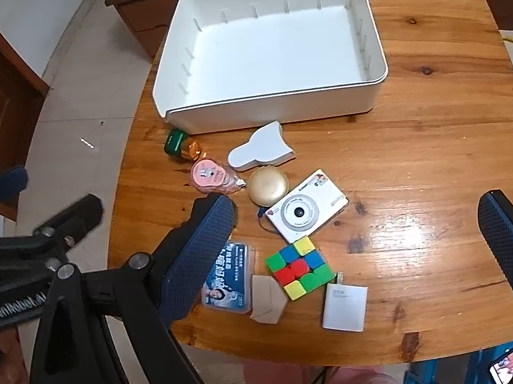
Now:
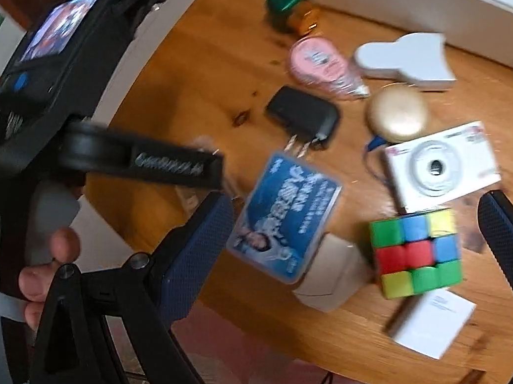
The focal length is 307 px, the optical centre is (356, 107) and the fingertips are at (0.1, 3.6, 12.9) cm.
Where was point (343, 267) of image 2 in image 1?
[270, 291]
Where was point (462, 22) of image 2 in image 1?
[283, 110]
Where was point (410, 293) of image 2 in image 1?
[304, 292]
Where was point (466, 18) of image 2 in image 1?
[283, 107]
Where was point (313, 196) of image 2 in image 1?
[234, 257]
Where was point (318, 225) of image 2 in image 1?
[243, 272]
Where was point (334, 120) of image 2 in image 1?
[232, 207]
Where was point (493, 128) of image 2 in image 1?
[339, 166]
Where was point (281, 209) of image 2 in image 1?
[220, 271]
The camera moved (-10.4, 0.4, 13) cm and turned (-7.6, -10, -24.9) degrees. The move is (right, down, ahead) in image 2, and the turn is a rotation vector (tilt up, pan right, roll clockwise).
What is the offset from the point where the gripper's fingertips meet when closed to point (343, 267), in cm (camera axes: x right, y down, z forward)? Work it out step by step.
Same point in image 1: (270, 291)
Lens distortion: too large to triangulate
Depth: about 19.8 cm
Right of the camera: about -1.0 cm
Down from the camera: about 11.5 cm
From the fingertips = (right, down, depth) - fingertips = (-1.0, 11.5, 19.8) - (0.1, 3.6, 12.9) = (-1.1, 7.9, 6.9) cm
If I closed now, would that point be between the fingertips? no
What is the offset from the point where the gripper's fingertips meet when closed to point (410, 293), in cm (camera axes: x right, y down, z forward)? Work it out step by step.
Same point in image 1: (304, 292)
Lens distortion: too large to triangulate
Depth: about 16.6 cm
Right of the camera: about 3.4 cm
Down from the camera: about 11.8 cm
From the fingertips = (right, down, depth) - fingertips = (3.4, 11.8, 16.6) - (0.1, 3.6, 12.9) = (3.3, 8.2, 3.7) cm
If I closed now, would that point be between the fingertips? no
